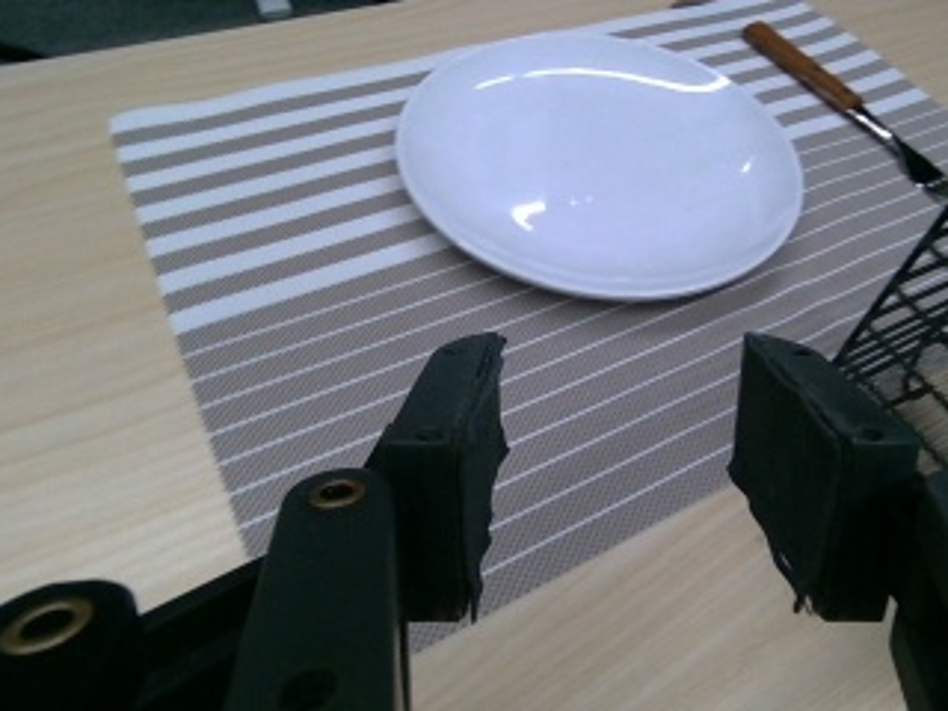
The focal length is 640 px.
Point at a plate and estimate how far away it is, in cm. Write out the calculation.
Location: (602, 170)
Edges: (397, 127), (798, 207)
Size in pixels = sqrt((798 - 397)^2 + (207 - 127)^2) = 409 px
True size: about 19.6 cm
Distance = focal length * true size / size in pixels = 640 * 19.6 / 409 = 30.7 cm
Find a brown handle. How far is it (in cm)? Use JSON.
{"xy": [762, 37], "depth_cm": 41.6}
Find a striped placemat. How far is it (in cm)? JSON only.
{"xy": [318, 288], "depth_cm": 26.9}
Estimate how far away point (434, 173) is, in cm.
30.0
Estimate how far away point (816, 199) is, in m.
0.338
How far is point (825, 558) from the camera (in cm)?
7.5
